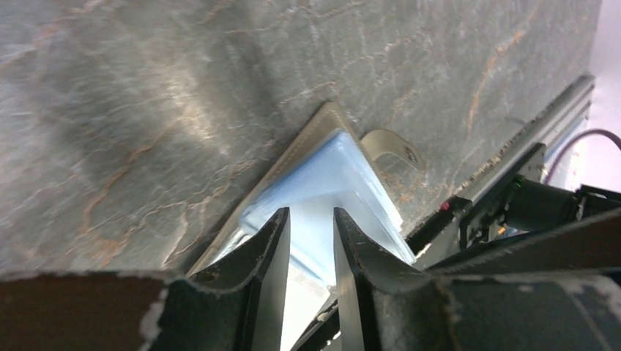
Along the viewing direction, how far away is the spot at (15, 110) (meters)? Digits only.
0.103
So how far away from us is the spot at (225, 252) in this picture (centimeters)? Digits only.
16.6
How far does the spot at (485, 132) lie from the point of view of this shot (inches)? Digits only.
12.6
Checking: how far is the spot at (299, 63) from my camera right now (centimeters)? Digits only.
16.4
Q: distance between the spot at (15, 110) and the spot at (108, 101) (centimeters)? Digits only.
2.6
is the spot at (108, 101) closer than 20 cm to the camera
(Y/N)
Y
